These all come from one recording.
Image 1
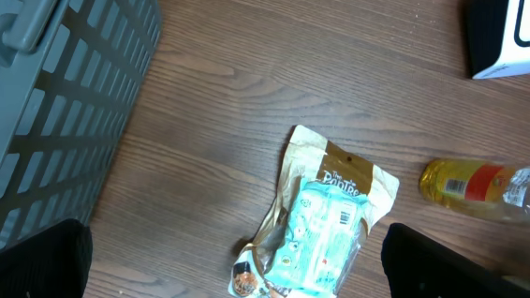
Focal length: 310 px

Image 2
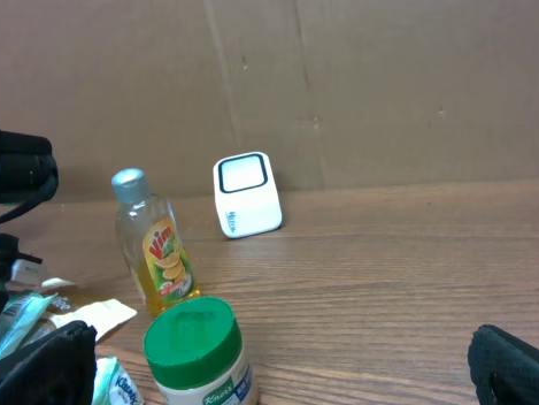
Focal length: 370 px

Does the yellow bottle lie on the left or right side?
left
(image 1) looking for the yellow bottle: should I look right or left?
right
